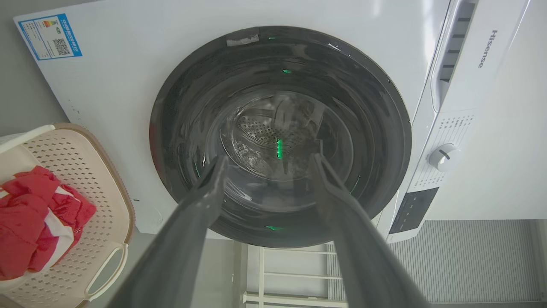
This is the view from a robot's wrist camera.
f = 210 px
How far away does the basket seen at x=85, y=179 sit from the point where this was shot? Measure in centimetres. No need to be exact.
Around 44 cm.
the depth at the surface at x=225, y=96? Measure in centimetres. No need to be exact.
Roughly 37 cm from the viewpoint.
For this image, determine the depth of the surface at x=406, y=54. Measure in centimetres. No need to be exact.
It's roughly 32 cm from the lens.
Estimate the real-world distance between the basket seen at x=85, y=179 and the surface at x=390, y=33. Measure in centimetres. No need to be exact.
~64 cm
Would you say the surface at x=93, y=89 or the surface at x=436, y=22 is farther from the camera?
I'd go with the surface at x=93, y=89.
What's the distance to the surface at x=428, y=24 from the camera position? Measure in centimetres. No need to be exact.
Close to 30 cm.
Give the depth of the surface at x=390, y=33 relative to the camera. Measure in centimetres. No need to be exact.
Maybe 31 cm.
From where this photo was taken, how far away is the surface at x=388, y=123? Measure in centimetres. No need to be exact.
Its depth is about 36 cm.
